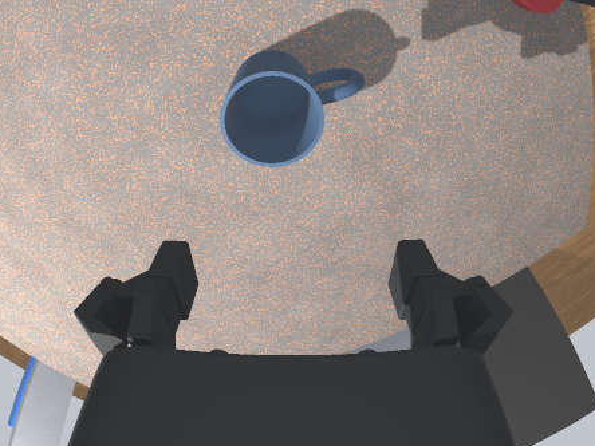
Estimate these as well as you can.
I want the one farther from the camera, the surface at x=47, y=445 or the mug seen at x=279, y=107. surface at x=47, y=445
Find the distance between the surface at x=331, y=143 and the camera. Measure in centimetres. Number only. 29.2
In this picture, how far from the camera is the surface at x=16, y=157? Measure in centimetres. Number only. 25.8
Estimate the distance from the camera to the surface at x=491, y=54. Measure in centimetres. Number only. 23.4
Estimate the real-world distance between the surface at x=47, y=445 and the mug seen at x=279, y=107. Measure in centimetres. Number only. 131.5
